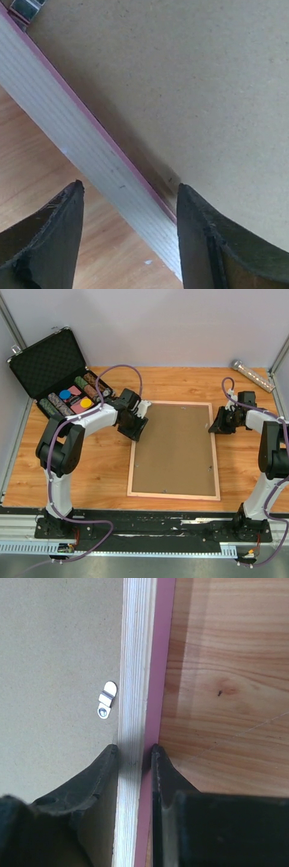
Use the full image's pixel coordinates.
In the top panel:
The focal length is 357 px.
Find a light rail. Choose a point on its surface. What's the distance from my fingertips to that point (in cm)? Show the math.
Where the fingertips would meet: pixel (129, 190), depth ≈ 14.9 cm
Light rail: pixel (24, 72), depth ≈ 11.6 cm
Forward = object depth − fingertip depth = 11.6 − 14.9 = -3.3 cm
Right of the fingertips ≈ -3.4 cm
Down from the fingertips ≈ -4.3 cm
Straight-line distance = √(forward² + right² + down²) = √((-3.3)² + (-3.4)² + (-4.3)²) = 6.4 cm
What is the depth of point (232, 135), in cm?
14.8
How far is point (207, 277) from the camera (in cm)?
9.2
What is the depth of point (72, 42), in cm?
12.7
